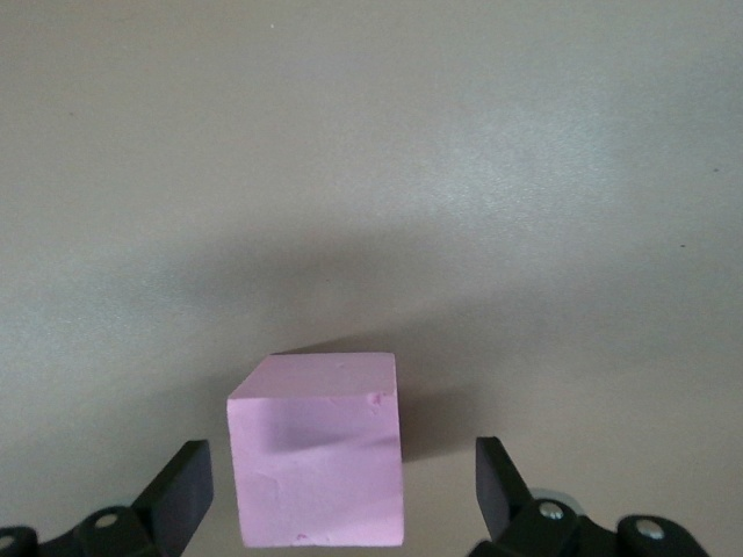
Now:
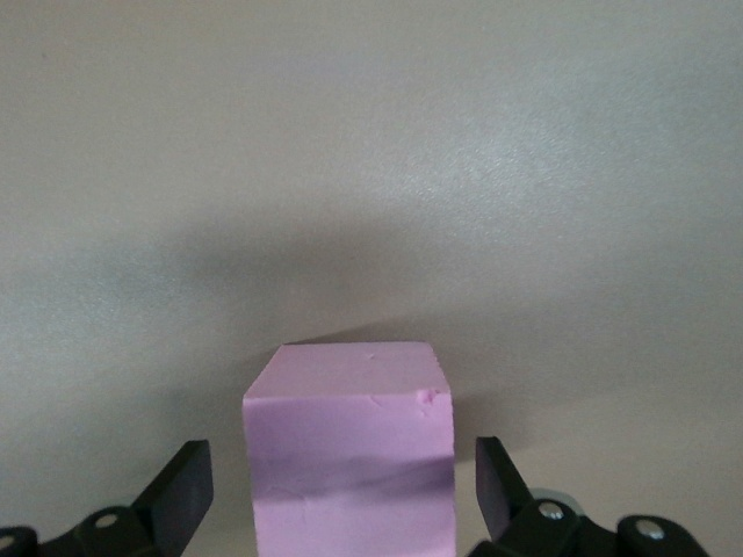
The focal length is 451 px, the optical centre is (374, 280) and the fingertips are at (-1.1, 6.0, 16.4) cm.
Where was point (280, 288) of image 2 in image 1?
[269, 305]
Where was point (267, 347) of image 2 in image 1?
[257, 356]
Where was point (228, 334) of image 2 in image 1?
[223, 346]
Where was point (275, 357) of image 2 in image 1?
[260, 366]
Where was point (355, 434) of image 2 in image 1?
[318, 428]
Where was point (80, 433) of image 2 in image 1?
[98, 430]
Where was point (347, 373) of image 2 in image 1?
[317, 378]
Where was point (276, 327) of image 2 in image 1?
[266, 339]
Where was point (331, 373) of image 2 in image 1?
[304, 378]
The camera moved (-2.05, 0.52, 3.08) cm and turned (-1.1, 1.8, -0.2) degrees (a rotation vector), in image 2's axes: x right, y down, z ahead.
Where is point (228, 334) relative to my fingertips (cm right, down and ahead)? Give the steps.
Match in image 1: (223, 346)
Lens distortion: small
With the camera's turn undone = (223, 346) rotated by (1.1, -1.8, 0.2) degrees = (207, 337)
Disparity in x = 207 − 228 = -21 px
Pixels from centre = 207 − 374 = -167 px
Depth = (focal length × move right − pixels from centre × move ahead) ÷ disparity = (451 × (-2.05) − (-167) × 3.08) ÷ (-21) = (-924.55 − (-514.36)) ÷ (-21) = -410.19 ÷ (-21) = 19.5 cm
Right of the camera = (x − centre x) × depth ÷ focal length = (228 − 374) × 19.5 ÷ 451 = -6.3 cm
Down from the camera = (y − centre y) × depth ÷ focal length = (334 − 280) × 19.5 ÷ 451 = 2.3 cm
From the fingertips = (right, down, depth) − fingertips = (-6.3, 2.3, 19.5) − (-1.1, 6.0, 16.4) = (-5.2, -3.7, 3.1) cm
Between the fingers? no
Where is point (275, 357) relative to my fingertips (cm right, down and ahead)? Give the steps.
Match in image 1: (260, 366)
Lens distortion: small
With the camera's turn undone = (260, 366) rotated by (1.1, -1.8, 0.2) degrees = (245, 357)
Disparity in x = 245 − 275 = -30 px
Pixels from centre = 245 − 374 = -129 px
Depth = (focal length × move right − pixels from centre × move ahead) ÷ disparity = (451 × (-2.05) − (-129) × 3.08) ÷ (-30) = (-924.55 − (-397.32)) ÷ (-30) = -527.23 ÷ (-30) = 17.6 cm
Right of the camera = (x − centre x) × depth ÷ focal length = (275 − 374) × 17.6 ÷ 451 = -3.9 cm
Down from the camera = (y − centre y) × depth ÷ focal length = (357 − 280) × 17.6 ÷ 451 = 3.0 cm
From the fingertips = (right, down, depth) − fingertips = (-3.9, 3.0, 17.6) − (-1.1, 6.0, 16.4) = (-2.8, -3.0, 1.2) cm
Between the fingers? no
